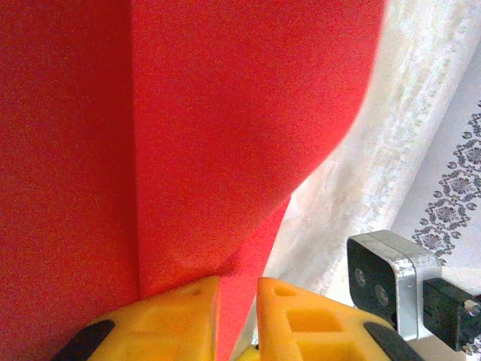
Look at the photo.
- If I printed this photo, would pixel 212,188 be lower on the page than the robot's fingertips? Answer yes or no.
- no
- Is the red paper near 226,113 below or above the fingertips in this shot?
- above
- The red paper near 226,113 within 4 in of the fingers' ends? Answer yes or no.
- yes
